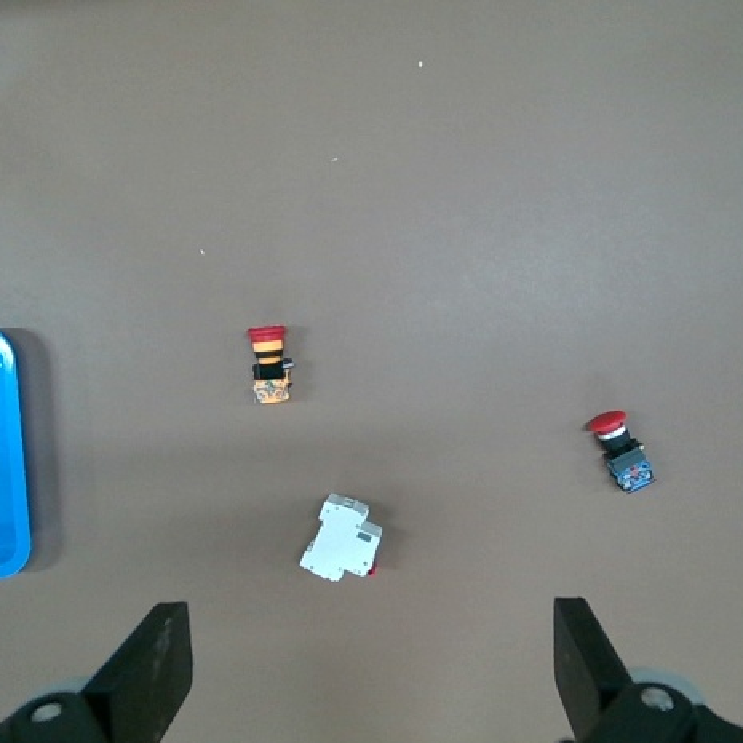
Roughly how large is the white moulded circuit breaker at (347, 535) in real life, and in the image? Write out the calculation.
Real size: about 8.3 cm
Opposite edges: (331, 579), (361, 502)
Size in the image = sqrt((361 - 331)^2 + (579 - 502)^2) = 83 px
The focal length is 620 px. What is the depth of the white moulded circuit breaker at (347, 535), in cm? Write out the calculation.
Depth = focal length * real size / size in the image = 620 * 8.3 / 83 = 62.0 cm
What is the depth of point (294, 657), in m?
0.672
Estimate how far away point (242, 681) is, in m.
0.676
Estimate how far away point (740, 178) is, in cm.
61.5
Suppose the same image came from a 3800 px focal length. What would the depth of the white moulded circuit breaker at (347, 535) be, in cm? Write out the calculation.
Depth = focal length * real size / size in the image = 3800 * 8.3 / 83 = 380.0 cm
